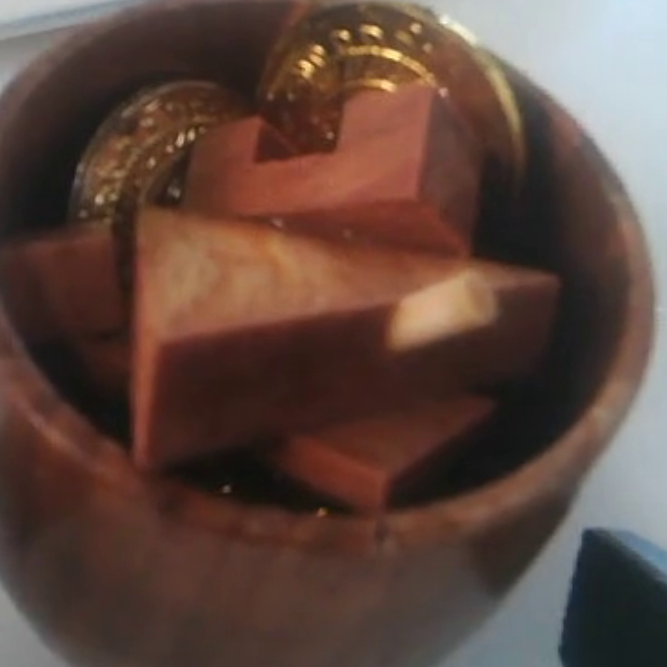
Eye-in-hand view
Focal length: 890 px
required vertical fingertip shift to the brown wooden cup located at (295,487), wrist frame	0.034 metres up
the brown wooden cup located at (295,487) lateral offset from jaws	0.006 metres to the right
